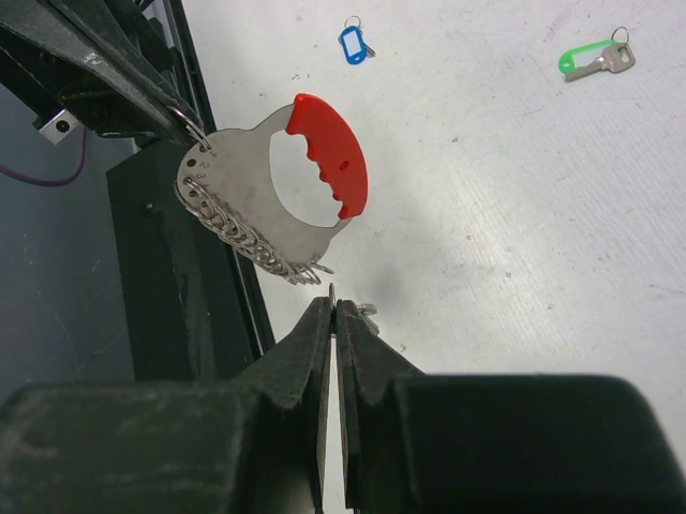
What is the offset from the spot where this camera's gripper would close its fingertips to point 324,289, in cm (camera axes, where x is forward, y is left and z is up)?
(23.1, 1.2, -1.2)

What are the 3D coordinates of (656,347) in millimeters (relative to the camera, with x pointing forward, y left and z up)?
(284, -215, -63)

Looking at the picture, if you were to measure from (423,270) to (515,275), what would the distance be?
7.1 cm

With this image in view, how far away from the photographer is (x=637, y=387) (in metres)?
0.282

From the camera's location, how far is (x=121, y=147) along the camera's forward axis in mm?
535

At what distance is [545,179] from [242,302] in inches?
11.44

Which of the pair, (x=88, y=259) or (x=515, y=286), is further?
(x=88, y=259)

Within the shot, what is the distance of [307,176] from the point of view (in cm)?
42.2

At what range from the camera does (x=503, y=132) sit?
36.5cm

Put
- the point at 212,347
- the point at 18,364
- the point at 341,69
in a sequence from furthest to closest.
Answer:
the point at 18,364 → the point at 341,69 → the point at 212,347

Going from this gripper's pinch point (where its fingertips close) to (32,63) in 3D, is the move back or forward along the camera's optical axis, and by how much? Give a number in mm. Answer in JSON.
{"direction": "forward", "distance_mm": 37}

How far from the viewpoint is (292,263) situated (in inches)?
9.37

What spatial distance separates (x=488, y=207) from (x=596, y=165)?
88 mm

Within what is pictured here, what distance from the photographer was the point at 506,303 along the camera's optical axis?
32.5cm

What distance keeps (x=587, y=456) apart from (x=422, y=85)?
422 mm

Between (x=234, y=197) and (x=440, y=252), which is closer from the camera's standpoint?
(x=234, y=197)

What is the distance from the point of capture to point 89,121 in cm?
20.8

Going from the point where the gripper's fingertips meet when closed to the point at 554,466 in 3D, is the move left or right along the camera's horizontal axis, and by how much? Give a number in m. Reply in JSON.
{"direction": "right", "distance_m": 0.018}

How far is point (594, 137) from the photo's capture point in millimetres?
338

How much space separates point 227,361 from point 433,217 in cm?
22.9

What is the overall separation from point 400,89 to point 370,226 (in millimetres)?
145

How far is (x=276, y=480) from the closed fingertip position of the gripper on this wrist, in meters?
0.098

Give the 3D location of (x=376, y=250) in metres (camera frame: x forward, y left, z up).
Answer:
(0.374, -0.032, 0.005)

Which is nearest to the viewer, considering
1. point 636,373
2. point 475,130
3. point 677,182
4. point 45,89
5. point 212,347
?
point 45,89

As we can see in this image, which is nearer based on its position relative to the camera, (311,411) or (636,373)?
(311,411)

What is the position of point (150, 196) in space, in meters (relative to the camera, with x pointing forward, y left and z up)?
(0.488, 0.221, 0.069)

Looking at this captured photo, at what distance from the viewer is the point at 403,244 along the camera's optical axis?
1.204 feet
